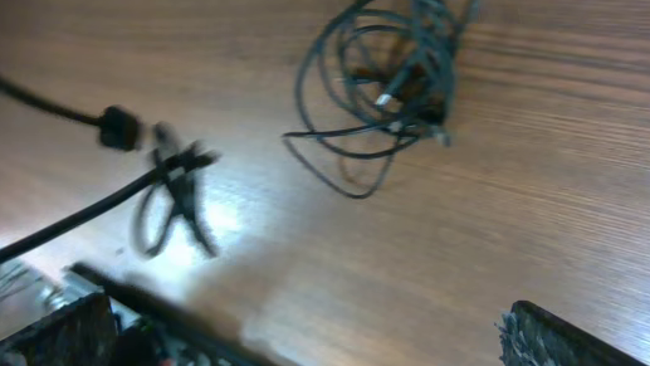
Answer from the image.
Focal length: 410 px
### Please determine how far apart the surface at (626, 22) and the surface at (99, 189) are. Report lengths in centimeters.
My estimate is 56 cm.

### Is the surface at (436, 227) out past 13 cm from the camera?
yes

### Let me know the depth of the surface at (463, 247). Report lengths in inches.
I'd estimate 12 in.

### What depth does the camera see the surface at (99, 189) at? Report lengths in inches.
Close to 21 in.

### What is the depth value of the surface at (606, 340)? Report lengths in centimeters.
Maybe 28 cm.

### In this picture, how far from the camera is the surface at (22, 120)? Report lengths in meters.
Somewhere near 0.59 m.

